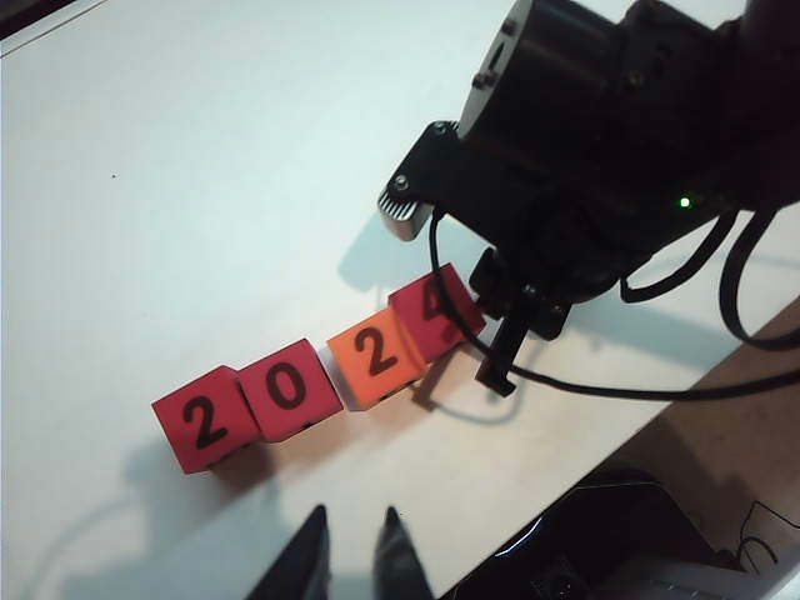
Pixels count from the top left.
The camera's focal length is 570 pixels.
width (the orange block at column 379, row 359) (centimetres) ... 5.1
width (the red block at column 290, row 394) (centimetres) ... 5.2
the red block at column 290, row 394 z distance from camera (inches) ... 14.6
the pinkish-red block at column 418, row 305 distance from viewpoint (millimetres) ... 386
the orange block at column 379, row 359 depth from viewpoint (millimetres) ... 377
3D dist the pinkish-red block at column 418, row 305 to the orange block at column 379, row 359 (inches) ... 1.8
